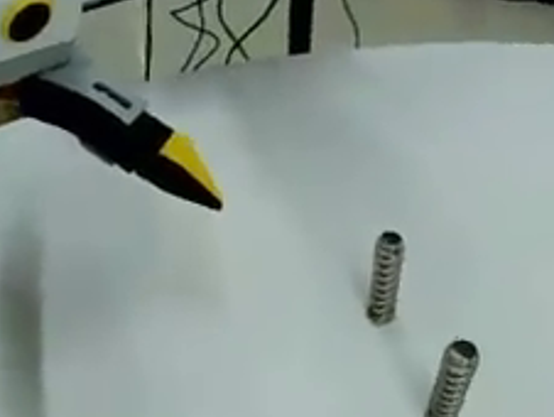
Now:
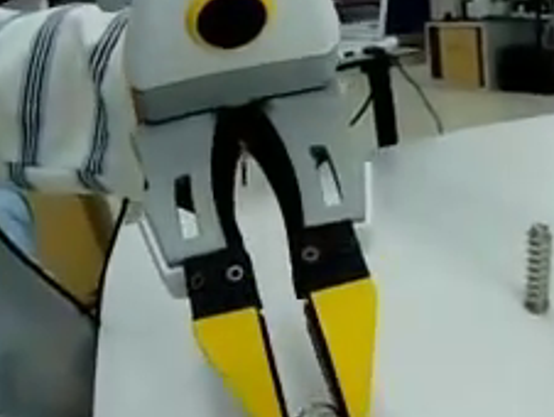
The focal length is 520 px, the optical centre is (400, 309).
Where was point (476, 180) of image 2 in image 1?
[371, 117]
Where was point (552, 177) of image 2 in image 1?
[457, 129]
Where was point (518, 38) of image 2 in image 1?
out of view
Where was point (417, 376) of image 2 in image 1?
[231, 390]
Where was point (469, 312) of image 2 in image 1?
[306, 309]
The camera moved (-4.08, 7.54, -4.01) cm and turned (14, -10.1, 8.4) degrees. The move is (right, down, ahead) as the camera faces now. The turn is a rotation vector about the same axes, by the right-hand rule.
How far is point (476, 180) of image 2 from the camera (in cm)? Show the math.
In image 1: (371, 117)
Lens distortion: too large to triangulate
Estimated depth: about 54.8 cm
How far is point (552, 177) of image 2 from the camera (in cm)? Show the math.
In image 1: (457, 129)
Lens distortion: too large to triangulate
Estimated depth: about 53.4 cm
